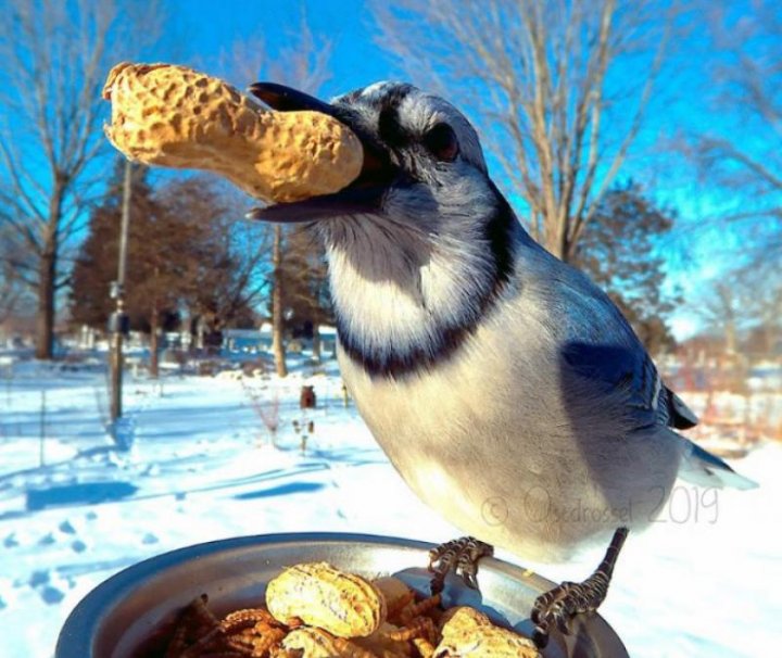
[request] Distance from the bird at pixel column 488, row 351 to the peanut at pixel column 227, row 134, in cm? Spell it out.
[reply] seven centimetres
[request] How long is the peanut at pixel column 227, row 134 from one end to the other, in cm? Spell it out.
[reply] four centimetres
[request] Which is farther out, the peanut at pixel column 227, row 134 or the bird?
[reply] the bird
